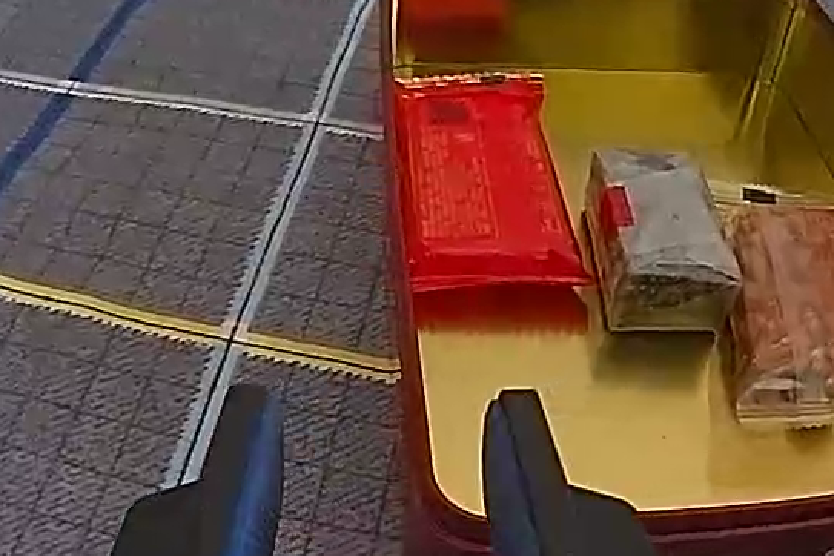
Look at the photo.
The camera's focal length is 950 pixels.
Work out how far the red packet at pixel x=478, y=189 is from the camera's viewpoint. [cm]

30.8cm

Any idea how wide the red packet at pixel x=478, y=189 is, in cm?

5.2cm

